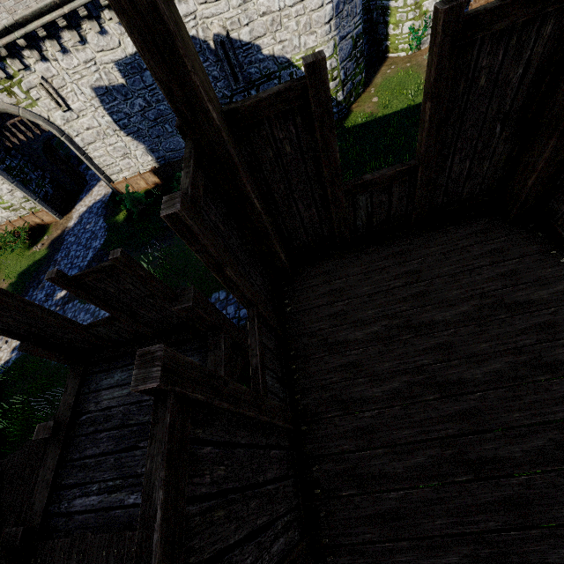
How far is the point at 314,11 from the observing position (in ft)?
39.9

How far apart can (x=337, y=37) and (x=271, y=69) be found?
330 cm

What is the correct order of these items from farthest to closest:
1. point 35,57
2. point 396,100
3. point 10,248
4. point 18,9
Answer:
point 10,248 > point 396,100 > point 35,57 > point 18,9

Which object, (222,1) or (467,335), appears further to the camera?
(222,1)

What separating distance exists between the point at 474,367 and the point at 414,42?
21.3 metres

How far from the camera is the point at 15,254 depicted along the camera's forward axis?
735 inches

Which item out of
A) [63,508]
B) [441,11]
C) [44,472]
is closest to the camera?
[441,11]

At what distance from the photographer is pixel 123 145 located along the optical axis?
15867 millimetres

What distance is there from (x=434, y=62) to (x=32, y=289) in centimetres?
2093

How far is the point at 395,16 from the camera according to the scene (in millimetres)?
16203

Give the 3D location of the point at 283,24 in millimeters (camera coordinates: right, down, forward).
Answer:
(58, -11319, 12383)

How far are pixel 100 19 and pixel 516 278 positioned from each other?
669 inches

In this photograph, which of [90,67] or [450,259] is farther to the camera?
[90,67]

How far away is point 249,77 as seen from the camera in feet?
45.6

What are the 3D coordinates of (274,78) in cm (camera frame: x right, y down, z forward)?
(-37, -1014, 1407)

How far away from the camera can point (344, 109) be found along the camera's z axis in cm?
1593

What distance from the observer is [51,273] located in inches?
141

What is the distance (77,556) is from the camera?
386cm

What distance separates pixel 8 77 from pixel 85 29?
4475 millimetres

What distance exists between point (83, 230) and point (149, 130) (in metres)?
7.66

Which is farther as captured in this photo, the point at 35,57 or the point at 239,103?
the point at 35,57

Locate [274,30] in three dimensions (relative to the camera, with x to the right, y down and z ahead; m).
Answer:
(-0.33, -11.17, 12.52)

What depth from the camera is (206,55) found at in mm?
12961
